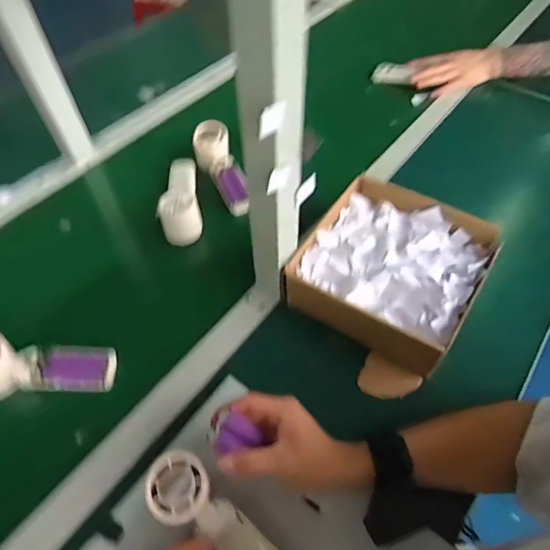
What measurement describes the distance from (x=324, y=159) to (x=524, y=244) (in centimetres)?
62.6

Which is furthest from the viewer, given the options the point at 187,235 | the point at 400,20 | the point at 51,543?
the point at 400,20

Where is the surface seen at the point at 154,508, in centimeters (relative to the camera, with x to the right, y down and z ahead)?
(-10.4, 20.3, 35.3)

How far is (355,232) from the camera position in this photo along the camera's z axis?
54.2 cm

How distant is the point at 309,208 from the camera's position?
2.850 feet

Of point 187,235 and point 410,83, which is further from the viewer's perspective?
point 410,83

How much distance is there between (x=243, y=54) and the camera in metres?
0.301

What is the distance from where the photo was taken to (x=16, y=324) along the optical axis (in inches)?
28.61

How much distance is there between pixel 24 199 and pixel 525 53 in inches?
38.29

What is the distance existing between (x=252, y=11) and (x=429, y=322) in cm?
34.9

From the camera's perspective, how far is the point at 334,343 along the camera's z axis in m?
0.519

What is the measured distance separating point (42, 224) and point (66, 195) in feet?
0.224

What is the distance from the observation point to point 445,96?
0.833 m

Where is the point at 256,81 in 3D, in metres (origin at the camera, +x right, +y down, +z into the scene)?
(-0.014, -0.148, 0.311)

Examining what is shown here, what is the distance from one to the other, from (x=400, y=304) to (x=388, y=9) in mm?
1024

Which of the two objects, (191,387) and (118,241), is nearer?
(191,387)

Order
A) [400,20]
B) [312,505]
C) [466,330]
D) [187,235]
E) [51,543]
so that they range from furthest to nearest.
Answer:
1. [466,330]
2. [400,20]
3. [187,235]
4. [51,543]
5. [312,505]

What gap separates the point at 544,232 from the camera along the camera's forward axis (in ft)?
3.345

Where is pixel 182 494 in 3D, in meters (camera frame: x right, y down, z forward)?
(-0.082, 0.194, 0.360)

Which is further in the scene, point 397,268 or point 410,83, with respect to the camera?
point 410,83

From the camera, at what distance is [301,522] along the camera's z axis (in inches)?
15.31

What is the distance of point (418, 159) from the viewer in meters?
1.164

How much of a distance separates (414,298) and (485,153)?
29.05 inches
